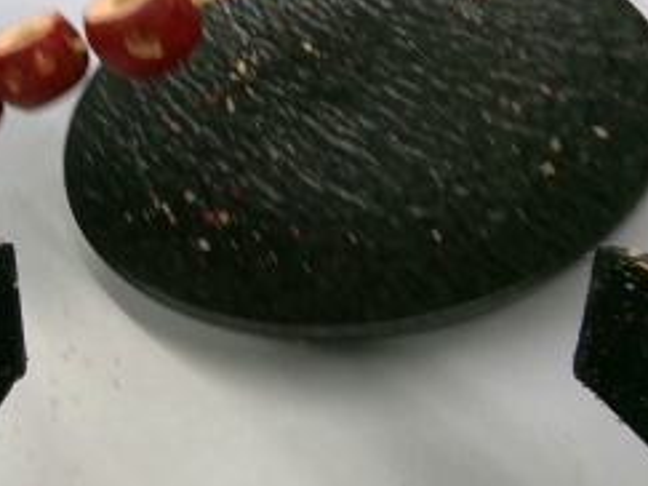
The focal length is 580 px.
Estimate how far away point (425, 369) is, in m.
0.16
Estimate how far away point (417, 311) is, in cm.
14.7
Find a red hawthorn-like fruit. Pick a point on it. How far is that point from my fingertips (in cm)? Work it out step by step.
Where the fingertips would meet: pixel (290, 241), depth ≈ 11.2 cm
Red hawthorn-like fruit: pixel (140, 14), depth ≈ 14.8 cm
Ahead = object depth - fingertip depth = 14.8 - 11.2 = 3.6 cm
Right of the fingertips ≈ -3.5 cm
Down from the fingertips ≈ -5.6 cm
Total distance = √(ahead² + right² + down²) = √(3.6² + (-3.5)² + (-5.6)²) = 7.5 cm
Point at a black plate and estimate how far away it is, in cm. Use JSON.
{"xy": [396, 145], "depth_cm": 20.3}
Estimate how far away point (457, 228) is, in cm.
17.0
